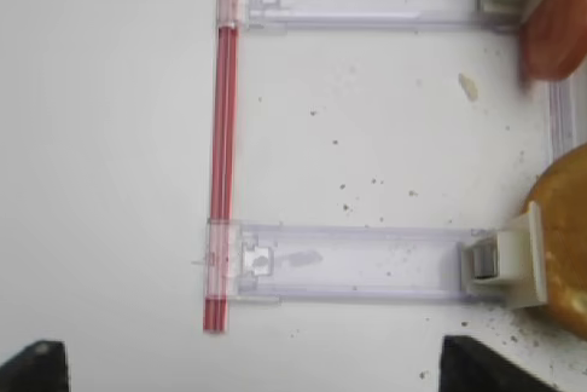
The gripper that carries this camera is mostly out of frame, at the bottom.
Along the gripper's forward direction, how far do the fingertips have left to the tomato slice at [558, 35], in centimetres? about 17.1 centimetres
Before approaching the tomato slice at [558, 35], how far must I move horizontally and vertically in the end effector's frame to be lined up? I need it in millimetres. 135 millimetres right, 59 millimetres up
